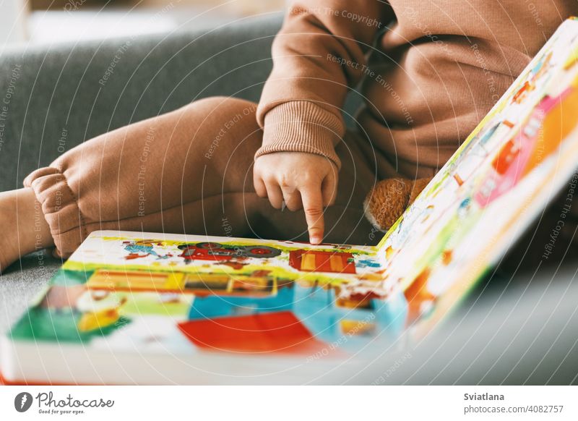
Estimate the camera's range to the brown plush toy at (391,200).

25in

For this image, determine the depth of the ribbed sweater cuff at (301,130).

24in

